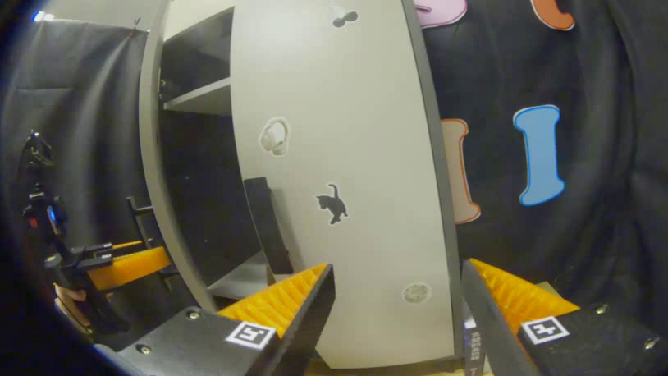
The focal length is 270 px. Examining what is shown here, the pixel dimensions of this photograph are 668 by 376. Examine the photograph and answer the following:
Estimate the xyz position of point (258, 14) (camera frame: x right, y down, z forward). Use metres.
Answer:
(-0.143, -0.303, 0.329)

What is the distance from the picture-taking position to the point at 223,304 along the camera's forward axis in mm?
523

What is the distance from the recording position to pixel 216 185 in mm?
615

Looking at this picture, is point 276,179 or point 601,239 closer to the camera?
point 276,179

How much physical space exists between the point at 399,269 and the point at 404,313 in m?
0.095

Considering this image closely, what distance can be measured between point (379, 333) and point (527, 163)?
548mm

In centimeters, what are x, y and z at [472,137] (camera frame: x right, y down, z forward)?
(32.2, -13.1, 54.6)

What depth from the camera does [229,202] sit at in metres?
0.661

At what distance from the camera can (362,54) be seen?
0.976 ft

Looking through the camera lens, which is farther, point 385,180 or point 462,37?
point 462,37

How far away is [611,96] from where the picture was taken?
14.32 inches

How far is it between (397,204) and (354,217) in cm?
5.9

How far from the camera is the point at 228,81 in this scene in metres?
0.406

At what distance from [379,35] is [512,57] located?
0.434 meters

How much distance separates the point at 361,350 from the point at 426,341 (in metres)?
0.119

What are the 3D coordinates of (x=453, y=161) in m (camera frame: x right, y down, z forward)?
(0.280, -0.069, 0.573)

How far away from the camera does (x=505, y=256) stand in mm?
596

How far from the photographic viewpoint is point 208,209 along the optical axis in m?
0.574

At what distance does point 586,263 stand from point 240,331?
95.1 centimetres

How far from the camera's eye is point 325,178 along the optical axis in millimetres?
342
